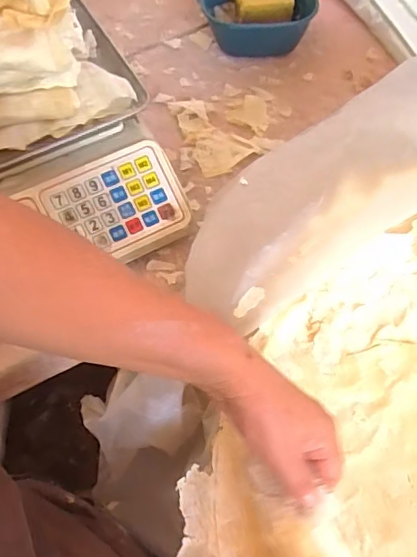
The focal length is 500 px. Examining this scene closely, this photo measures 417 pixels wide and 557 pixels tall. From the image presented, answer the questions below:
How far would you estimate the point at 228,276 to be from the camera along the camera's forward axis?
443 mm

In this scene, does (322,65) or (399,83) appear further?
(322,65)

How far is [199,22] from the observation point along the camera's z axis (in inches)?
28.89

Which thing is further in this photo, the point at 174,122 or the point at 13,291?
the point at 174,122

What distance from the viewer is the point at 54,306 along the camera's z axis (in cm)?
28.8

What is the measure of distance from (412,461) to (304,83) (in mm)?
491

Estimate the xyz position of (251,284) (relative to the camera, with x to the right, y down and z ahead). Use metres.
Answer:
(0.038, 0.007, 0.438)

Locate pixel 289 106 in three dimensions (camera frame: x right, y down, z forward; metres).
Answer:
(0.106, -0.216, 0.658)

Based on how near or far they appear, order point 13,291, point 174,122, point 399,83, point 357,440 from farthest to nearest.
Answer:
point 174,122 > point 399,83 > point 357,440 > point 13,291

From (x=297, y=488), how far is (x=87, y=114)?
398 millimetres

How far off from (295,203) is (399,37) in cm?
38.1

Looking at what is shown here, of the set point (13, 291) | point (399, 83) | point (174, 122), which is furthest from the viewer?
point (174, 122)

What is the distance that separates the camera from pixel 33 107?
0.50m

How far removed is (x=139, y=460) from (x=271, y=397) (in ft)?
0.93

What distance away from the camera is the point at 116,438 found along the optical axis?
47.4 centimetres

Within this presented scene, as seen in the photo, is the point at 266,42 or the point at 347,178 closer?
the point at 347,178

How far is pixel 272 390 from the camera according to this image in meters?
0.31

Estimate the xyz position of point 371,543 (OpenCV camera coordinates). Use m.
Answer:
(0.130, 0.212, 0.374)

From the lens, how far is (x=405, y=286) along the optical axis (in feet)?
1.50

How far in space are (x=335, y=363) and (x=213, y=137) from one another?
0.33 meters

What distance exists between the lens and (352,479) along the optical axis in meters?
0.40

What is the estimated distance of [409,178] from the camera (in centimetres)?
41.5

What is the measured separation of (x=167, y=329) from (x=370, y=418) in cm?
23.3
